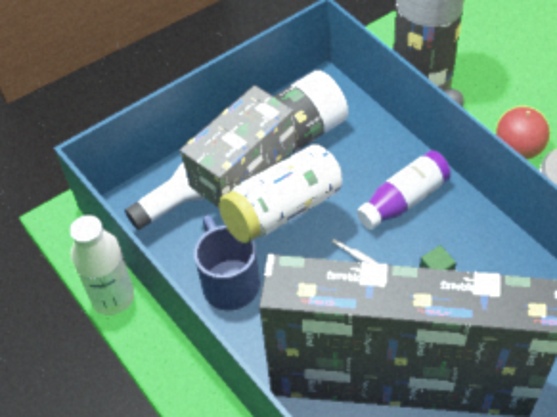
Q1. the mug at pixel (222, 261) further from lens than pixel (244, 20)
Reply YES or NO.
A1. NO

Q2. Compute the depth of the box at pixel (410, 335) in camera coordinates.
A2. Depth: 83.8 cm.

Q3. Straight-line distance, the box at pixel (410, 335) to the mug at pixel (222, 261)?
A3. Roughly 31.8 cm in a straight line.

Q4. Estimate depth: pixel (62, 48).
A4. I'd say 241.3 cm.

